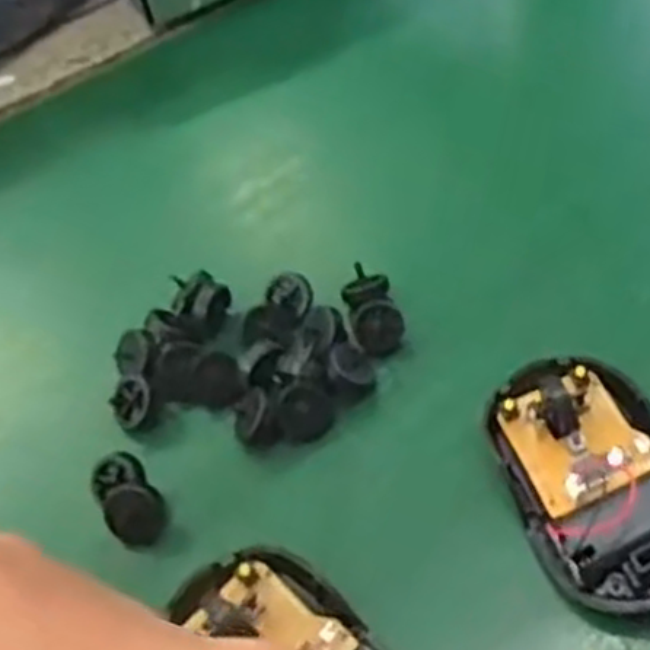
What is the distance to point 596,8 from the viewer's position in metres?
0.554

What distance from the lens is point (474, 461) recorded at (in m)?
0.376

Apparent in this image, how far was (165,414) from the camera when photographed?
410mm

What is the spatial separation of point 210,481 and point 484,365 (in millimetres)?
110

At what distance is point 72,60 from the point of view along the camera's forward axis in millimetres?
547

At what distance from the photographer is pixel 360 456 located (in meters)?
0.388

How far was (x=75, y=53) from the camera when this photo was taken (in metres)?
0.549

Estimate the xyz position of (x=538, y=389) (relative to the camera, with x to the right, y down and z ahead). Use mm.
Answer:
(79, 24, 377)

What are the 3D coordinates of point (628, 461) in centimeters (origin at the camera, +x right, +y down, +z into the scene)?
(10.8, 4.9, 35.8)

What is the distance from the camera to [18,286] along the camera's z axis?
17.93 inches

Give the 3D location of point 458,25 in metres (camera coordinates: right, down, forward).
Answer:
(0.072, -0.164, 0.540)

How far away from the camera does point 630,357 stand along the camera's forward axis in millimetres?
396

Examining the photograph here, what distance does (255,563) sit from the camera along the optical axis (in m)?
0.362
